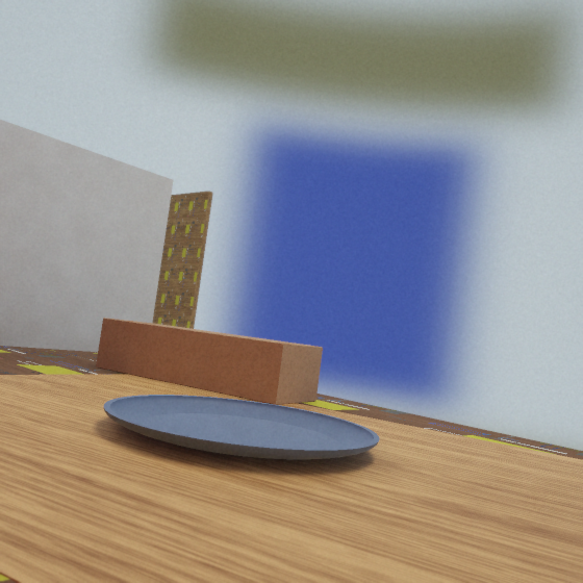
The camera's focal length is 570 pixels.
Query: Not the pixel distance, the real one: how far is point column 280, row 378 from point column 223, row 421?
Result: 15 cm.
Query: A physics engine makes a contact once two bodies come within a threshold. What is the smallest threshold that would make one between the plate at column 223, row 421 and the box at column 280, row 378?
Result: 9 cm.
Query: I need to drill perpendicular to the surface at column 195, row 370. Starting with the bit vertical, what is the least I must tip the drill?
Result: 90 degrees.
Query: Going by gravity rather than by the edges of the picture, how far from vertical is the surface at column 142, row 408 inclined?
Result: 70 degrees.
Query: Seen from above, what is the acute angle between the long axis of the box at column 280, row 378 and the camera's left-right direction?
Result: 30 degrees.
